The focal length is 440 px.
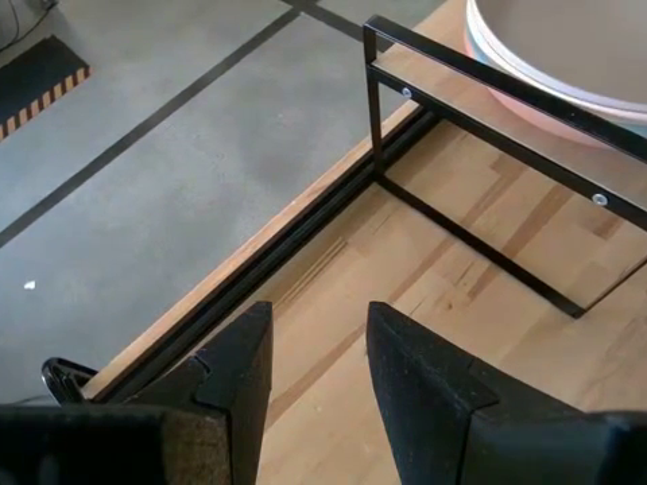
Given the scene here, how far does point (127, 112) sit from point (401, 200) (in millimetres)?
1773

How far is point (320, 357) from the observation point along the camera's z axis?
35.8 cm

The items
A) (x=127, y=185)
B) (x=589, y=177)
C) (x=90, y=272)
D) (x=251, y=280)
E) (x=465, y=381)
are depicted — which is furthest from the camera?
(x=127, y=185)

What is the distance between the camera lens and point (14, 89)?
2025 millimetres

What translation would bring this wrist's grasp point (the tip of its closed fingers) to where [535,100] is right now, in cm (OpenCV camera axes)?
(10.4, -9.0, 11.5)

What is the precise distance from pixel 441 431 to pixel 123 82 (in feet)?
7.311

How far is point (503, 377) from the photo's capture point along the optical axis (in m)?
0.071

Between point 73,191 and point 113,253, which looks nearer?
point 113,253

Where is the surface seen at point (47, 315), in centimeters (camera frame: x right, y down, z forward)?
(-94.1, 25.1, 140.4)

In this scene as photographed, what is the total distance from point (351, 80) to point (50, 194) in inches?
50.90

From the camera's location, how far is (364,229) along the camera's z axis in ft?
1.348

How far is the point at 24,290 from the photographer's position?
146.3cm

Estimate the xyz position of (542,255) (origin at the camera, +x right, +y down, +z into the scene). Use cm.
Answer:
(18.1, 1.1, 37.9)

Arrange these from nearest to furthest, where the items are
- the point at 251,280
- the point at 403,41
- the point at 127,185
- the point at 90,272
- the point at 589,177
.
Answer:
1. the point at 589,177
2. the point at 403,41
3. the point at 251,280
4. the point at 90,272
5. the point at 127,185

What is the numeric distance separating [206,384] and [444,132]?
1.423 ft

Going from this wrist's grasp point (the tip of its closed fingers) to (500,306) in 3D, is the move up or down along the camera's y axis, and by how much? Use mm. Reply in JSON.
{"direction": "down", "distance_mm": 31}

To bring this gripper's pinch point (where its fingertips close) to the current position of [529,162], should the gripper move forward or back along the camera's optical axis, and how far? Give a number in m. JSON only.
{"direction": "forward", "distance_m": 0.152}

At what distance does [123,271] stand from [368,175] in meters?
1.269

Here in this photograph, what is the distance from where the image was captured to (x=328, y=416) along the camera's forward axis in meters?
0.335

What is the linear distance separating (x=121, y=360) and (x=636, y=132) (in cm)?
38.6

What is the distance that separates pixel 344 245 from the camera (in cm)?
40.6

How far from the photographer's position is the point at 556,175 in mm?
253

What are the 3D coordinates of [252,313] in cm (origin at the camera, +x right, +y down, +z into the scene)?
(-1.6, 1.6, 9.6)

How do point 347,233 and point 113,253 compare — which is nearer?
point 347,233

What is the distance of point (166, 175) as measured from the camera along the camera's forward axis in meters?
1.630

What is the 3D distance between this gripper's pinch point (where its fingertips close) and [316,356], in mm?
260

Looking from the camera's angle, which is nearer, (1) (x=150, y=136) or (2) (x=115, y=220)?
(2) (x=115, y=220)
